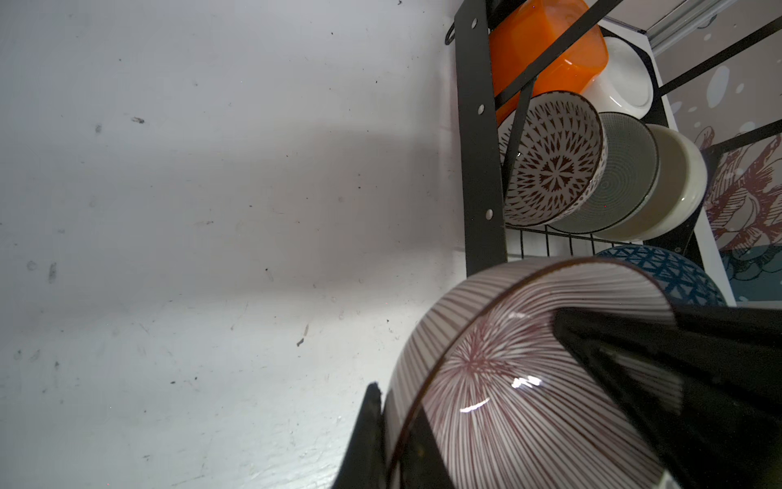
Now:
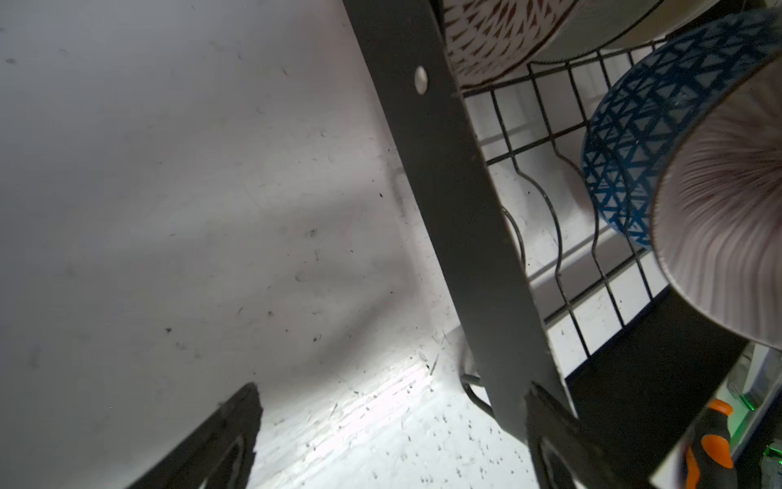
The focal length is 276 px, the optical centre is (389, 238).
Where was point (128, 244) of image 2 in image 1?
[381, 274]
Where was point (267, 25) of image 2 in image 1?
[451, 188]
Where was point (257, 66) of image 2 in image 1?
[444, 206]
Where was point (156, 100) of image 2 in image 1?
[403, 214]
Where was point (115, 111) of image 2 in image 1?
[388, 215]
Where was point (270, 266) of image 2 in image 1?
[432, 304]
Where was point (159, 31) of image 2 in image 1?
[410, 184]
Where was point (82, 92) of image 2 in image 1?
[379, 204]
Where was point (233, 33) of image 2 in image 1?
[437, 190]
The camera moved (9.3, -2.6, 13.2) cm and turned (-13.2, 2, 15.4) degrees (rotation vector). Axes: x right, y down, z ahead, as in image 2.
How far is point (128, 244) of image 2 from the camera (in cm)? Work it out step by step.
Same point in image 1: (381, 274)
Lens distortion: small
Corrected for the turn = (381, 274) rotated by (13.2, -2, -15.4) degrees = (373, 213)
Parallax in x = 373 - 128 = 245 px
Pixels from centre = 373 - 389 = -16 px
Depth = (focal length * move right - pixels from centre * move ahead) / parallax = (276 * 9.3 - (-16) * 13.2) / 245 = (2566.8 - (-211.2)) / 245 = 2778 / 245 = 11.3 cm
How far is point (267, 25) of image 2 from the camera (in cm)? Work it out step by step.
Same point in image 1: (451, 188)
Lens distortion: small, but non-square pixels can throw off triangulation
Depth: about 14.0 cm
